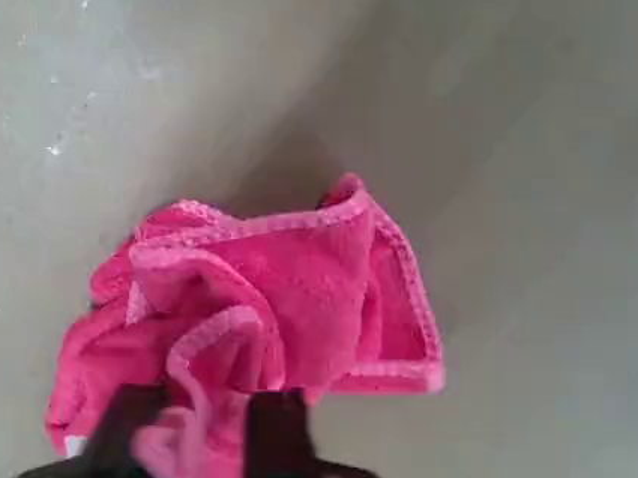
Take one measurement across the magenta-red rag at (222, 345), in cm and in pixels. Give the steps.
Real size ≈ 15.0 cm
Endpoints: (57, 448), (402, 235)
Size in the image = √((402 − 57)² + (448 − 235)²) = 405 px
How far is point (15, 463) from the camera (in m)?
0.238
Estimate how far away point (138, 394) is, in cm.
14.1
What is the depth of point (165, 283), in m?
0.166
